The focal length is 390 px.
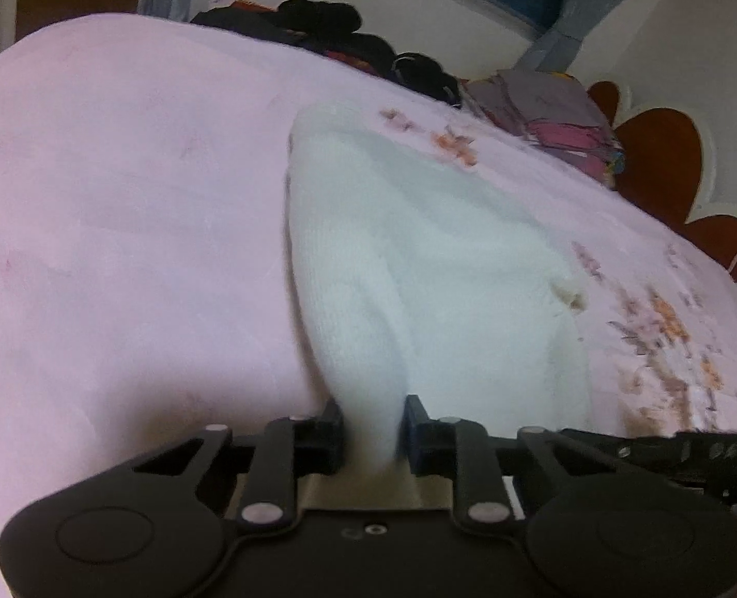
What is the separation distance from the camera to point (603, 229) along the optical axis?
472 mm

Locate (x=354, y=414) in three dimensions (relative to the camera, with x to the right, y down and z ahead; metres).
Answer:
(-0.005, 0.043, 0.137)

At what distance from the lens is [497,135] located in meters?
0.509

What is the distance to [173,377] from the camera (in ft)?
0.491

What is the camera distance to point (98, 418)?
0.123 meters

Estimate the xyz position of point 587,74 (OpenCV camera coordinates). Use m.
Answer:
(1.243, -1.308, 1.659)

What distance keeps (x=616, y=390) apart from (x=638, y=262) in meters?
0.302

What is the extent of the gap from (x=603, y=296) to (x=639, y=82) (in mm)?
1996

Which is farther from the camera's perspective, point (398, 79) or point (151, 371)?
point (398, 79)

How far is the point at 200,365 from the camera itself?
15.8cm

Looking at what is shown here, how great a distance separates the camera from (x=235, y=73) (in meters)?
0.320

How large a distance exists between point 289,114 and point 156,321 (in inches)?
9.07

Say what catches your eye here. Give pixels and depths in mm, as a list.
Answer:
- small white knitted garment (438, 272): 201 mm
- pink floral bedsheet (128, 220): 182 mm

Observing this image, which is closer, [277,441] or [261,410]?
[277,441]

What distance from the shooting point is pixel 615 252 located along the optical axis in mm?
445

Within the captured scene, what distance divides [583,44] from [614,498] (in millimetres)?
2360

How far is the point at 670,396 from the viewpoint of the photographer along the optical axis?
30.6cm

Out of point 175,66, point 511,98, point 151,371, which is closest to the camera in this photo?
point 151,371
